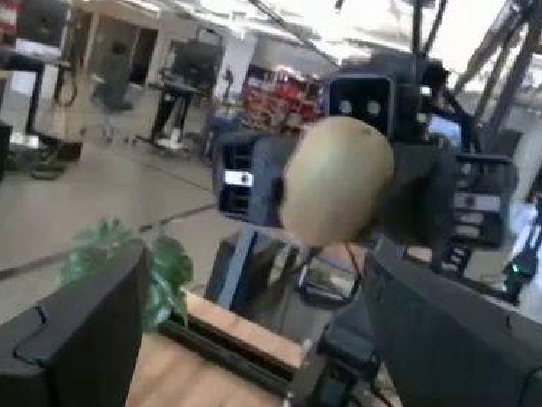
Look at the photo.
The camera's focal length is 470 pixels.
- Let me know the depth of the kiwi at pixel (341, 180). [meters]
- 0.221 m
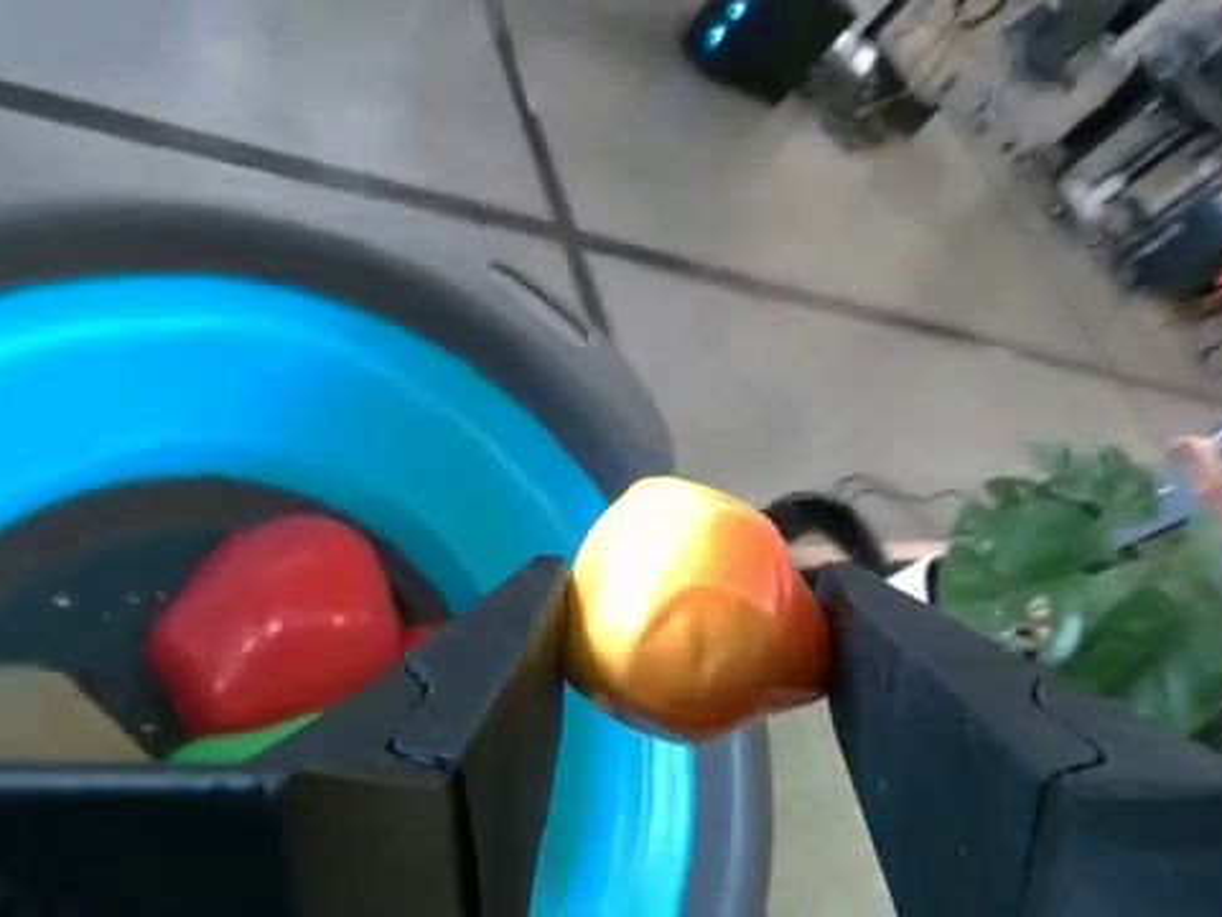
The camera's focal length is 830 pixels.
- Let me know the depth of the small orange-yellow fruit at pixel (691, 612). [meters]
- 0.085 m
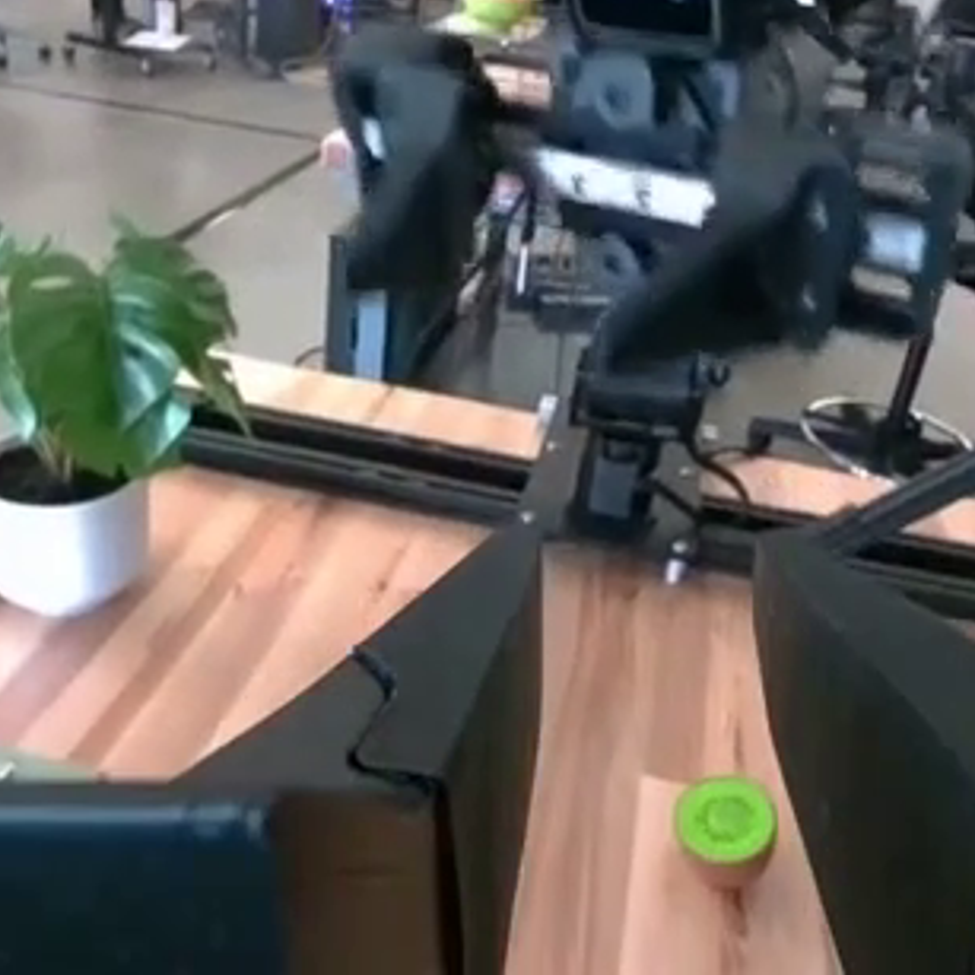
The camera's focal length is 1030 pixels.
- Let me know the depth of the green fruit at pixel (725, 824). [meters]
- 0.485 m
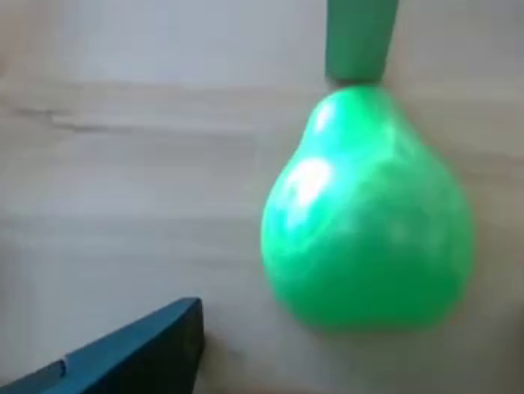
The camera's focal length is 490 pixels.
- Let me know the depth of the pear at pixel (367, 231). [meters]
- 0.092 m
